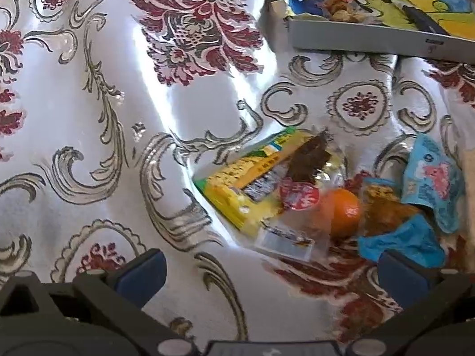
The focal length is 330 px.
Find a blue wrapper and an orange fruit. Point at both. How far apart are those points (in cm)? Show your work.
Blue wrapper: at (431, 176), depth ≈ 25.0 cm
Orange fruit: at (340, 209), depth ≈ 21.9 cm
Gap in the image plane ≈ 8.7 cm
Depth gap = 25.0 − 21.9 = 3.1 cm
Straight-line distance = √(gap in the image plane² + depth gap²) = √(8.7² + 3.1²) = 9.2 cm
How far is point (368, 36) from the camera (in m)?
0.33
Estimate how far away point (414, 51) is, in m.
0.34
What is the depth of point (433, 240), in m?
0.21
